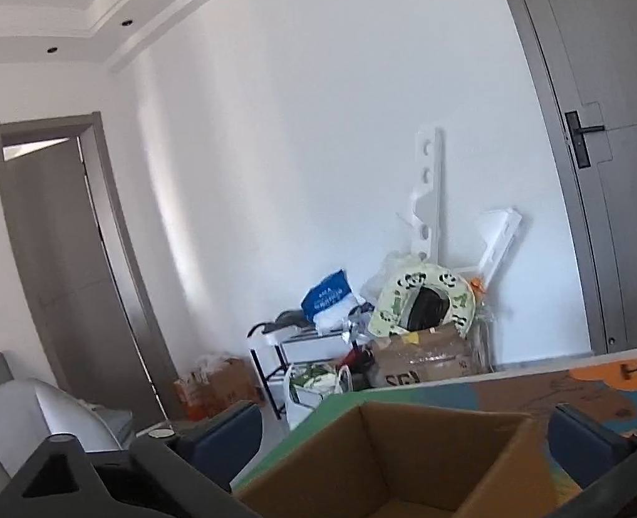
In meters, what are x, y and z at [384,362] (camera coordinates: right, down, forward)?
(0.259, 0.408, 1.817)

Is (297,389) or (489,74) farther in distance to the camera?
(297,389)

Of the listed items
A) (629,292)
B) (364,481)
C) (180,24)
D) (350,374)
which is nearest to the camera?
(364,481)

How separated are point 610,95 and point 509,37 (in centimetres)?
45.7

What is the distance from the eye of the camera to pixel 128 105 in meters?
2.690

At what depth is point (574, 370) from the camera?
0.476 metres

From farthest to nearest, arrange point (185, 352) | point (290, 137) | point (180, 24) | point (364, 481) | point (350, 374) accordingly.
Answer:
point (185, 352)
point (180, 24)
point (290, 137)
point (350, 374)
point (364, 481)

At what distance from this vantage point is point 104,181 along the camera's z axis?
101.11 inches

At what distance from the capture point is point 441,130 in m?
1.817

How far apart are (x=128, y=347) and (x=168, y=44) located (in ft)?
5.898

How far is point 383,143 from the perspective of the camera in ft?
6.410

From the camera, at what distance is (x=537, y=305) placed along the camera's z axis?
1.773m

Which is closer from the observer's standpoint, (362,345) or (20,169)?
(362,345)

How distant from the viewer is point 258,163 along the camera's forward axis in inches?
90.48

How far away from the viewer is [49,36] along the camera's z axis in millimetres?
2100

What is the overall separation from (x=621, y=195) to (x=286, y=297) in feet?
5.383

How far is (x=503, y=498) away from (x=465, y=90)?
1.789m

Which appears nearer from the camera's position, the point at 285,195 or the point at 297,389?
the point at 297,389

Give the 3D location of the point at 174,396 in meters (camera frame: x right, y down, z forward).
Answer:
(-0.931, 0.832, 2.777)

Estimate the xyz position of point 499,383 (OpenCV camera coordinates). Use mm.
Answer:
(214, 148, 516)

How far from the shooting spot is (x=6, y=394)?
0.795 m

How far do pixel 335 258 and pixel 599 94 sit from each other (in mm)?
1361

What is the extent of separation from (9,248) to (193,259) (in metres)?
1.098
